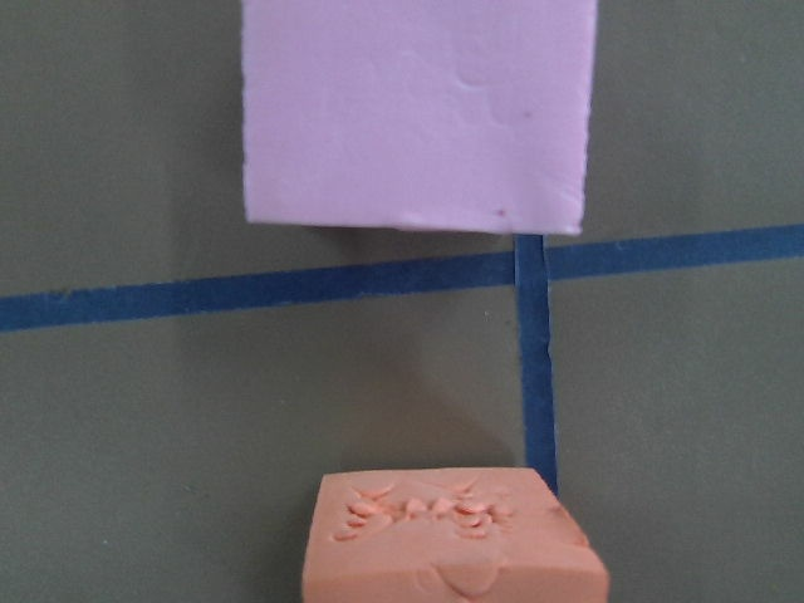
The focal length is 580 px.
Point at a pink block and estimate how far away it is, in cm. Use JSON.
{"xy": [417, 113], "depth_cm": 10.3}
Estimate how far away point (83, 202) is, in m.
0.159
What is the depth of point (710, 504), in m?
0.183
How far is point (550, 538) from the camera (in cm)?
12.4
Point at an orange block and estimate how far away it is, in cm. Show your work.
Location: (452, 534)
Edge pixels: (309, 535), (584, 535)
Span in pixels = 584 − 309 = 275 px
Physical span ≈ 6.0 cm
Depth = focal length × physical span / span in pixels = 580 × 6.0 / 275 = 12.7 cm
